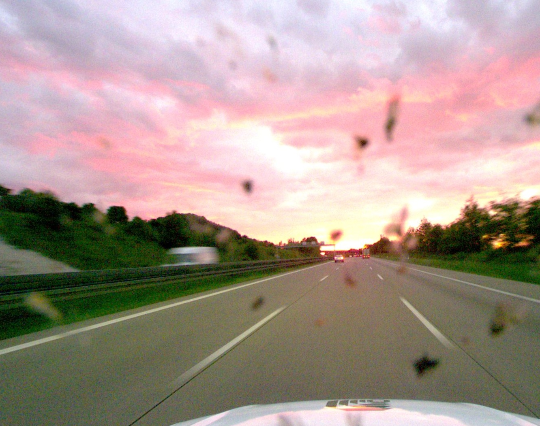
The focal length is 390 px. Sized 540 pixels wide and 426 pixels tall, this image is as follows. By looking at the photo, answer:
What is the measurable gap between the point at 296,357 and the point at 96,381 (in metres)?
2.57

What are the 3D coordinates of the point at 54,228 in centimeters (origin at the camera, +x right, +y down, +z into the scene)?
(-3093, 269, 6701)

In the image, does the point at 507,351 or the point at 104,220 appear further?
the point at 104,220

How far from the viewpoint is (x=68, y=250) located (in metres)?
60.0

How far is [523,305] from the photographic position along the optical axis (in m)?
9.51

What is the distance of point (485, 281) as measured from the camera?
18.2 m

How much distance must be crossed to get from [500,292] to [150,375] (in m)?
12.5

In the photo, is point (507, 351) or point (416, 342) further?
point (416, 342)

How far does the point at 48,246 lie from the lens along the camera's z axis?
192ft

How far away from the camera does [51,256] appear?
55.1 meters

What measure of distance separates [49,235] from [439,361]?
66.2 m

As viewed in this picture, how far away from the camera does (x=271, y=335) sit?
7543 mm

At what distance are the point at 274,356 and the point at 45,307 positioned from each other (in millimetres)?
8252

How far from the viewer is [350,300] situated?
12.4 m

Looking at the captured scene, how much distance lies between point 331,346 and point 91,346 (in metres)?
4.22

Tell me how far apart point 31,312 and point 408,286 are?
538 inches

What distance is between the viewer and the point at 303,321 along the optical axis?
8759mm

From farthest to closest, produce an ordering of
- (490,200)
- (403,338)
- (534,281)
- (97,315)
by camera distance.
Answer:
(490,200), (534,281), (97,315), (403,338)

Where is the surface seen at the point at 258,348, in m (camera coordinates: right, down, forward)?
(-0.14, 2.21, 6.46)

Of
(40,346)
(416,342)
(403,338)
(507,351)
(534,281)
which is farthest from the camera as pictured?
(534,281)

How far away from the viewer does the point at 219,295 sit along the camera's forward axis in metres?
16.0

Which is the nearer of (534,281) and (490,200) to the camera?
(534,281)

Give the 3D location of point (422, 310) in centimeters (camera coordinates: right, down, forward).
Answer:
(406, 256, 968)
